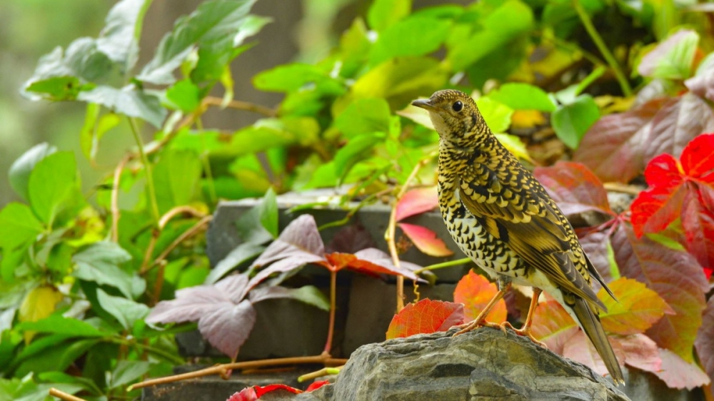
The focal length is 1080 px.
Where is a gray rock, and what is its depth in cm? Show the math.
Location: (468, 371)
Endpoints: (345, 368), (625, 397)
Size in pixels = √((625 − 345)² + (397 − 368)²) = 281 px
Real size ≈ 18.9 cm
Distance = focal length × real size ÷ size in pixels = 1080 × 18.9 ÷ 281 = 72.6 cm
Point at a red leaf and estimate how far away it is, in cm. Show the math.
Location: (667, 285)
Endpoints: (623, 223), (690, 360)
Size in pixels = √((690 − 623)² + (360 − 223)²) = 153 px
Real size ≈ 13.0 cm
Distance = focal length × real size ÷ size in pixels = 1080 × 13.0 ÷ 153 = 91.8 cm
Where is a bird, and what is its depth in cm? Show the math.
Location: (510, 222)
Endpoints: (428, 100), (617, 382)
Size in pixels = √((617 − 428)² + (382 − 100)²) = 339 px
Real size ≈ 25.6 cm
Distance = focal length × real size ÷ size in pixels = 1080 × 25.6 ÷ 339 = 81.6 cm
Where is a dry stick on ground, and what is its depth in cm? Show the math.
Location: (238, 366)
Endpoints: (127, 389), (345, 359)
Size in pixels = √((345 − 127)² + (389 − 359)²) = 220 px
Real size ≈ 18.9 cm
Distance = focal length × real size ÷ size in pixels = 1080 × 18.9 ÷ 220 = 92.8 cm
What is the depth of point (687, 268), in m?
0.92
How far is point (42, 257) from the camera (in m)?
1.07
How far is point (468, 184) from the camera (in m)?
0.82
